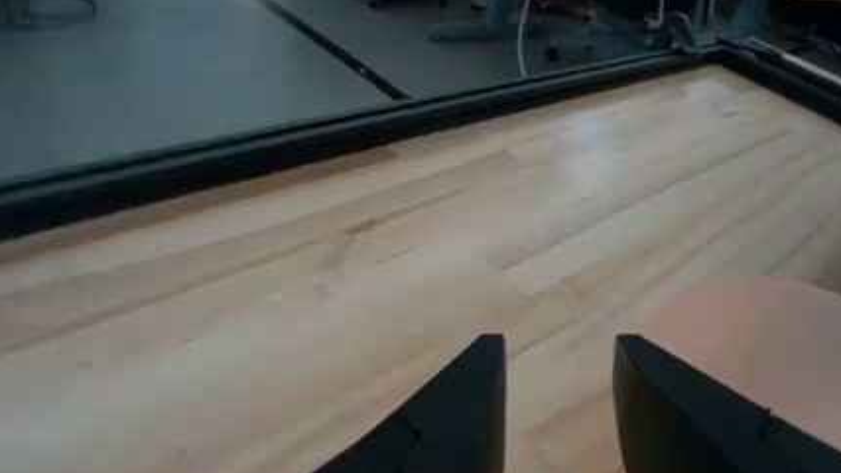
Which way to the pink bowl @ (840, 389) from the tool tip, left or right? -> From what I can see, right.
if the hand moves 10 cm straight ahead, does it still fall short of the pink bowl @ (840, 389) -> yes
